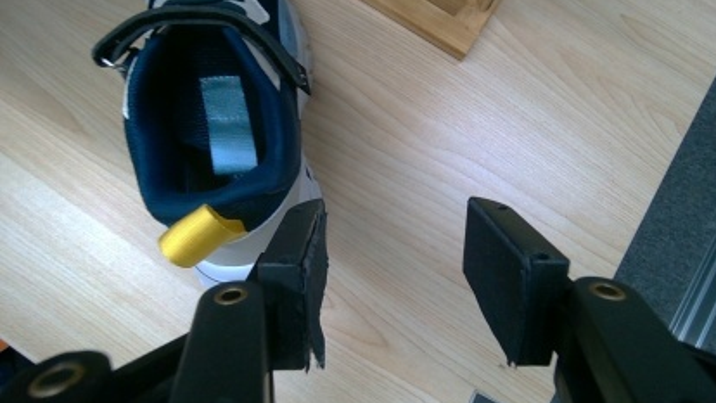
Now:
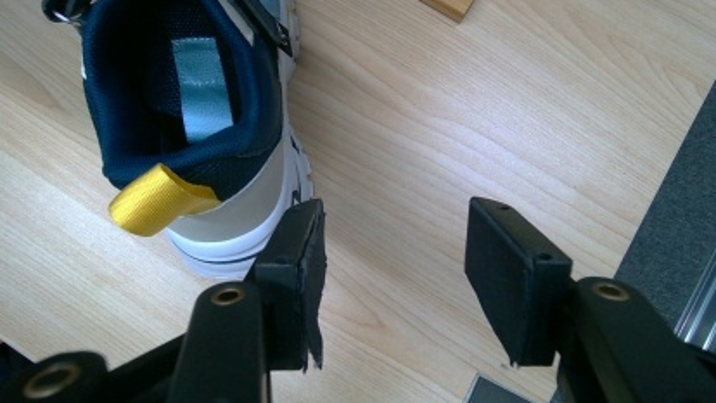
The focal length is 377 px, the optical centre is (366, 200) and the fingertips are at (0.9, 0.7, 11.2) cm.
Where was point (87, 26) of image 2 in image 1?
[133, 73]
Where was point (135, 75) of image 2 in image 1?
[167, 111]
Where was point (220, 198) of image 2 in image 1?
[248, 229]
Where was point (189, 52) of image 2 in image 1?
[216, 90]
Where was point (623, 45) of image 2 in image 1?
[611, 86]
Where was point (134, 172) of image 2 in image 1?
[177, 209]
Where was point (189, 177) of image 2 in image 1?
[225, 213]
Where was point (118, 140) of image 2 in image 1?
[154, 175]
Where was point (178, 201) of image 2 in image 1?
[218, 236]
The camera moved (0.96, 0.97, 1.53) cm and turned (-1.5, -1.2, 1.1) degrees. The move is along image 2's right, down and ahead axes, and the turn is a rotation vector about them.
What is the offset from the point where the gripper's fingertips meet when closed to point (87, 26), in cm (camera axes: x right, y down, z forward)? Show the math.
In image 1: (133, 73)
Lens distortion: small
With the camera's turn undone = (133, 73) rotated by (1.5, 1.2, -1.1) degrees = (139, 68)
Shift in x = 139 - 87 = 52 px
Pixels from centre = 139 - 366 = -227 px
Depth = (focal length * move right - pixels from centre * move ahead) / shift = (377 * 0.96 - (-227) * 1.53) / 52 = (361.92 - (-347.31)) / 52 = 709.23 / 52 = 13.6 cm
Right of the camera = (x - centre x) * depth / focal length = (87 - 366) * 13.6 / 377 = -10.1 cm
Down from the camera = (y - centre y) * depth / focal length = (26 - 200) * 13.6 / 377 = -6.3 cm
Offset = (right, down, depth) - fingertips = (-10.1, -6.3, 13.6) - (0.9, 0.7, 11.2) = (-11.0, -7.0, 2.4) cm
Between the fingers? no
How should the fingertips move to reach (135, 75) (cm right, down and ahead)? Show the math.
In image 1: (167, 111)
Lens distortion: small
With the camera's turn undone = (167, 111) rotated by (1.5, 1.2, -1.1) degrees = (174, 105)
Shift in x = 174 - 135 = 39 px
Pixels from centre = 174 - 366 = -192 px
Depth = (focal length * move right - pixels from centre * move ahead) / shift = (377 * 0.96 - (-192) * 1.53) / 39 = (361.92 - (-293.76)) / 39 = 655.68 / 39 = 16.8 cm
Right of the camera = (x - centre x) * depth / focal length = (135 - 366) * 16.8 / 377 = -10.3 cm
Down from the camera = (y - centre y) * depth / focal length = (75 - 200) * 16.8 / 377 = -5.6 cm
Offset = (right, down, depth) - fingertips = (-10.3, -5.6, 16.8) - (0.9, 0.7, 11.2) = (-11.2, -6.3, 5.6) cm
Between the fingers? no
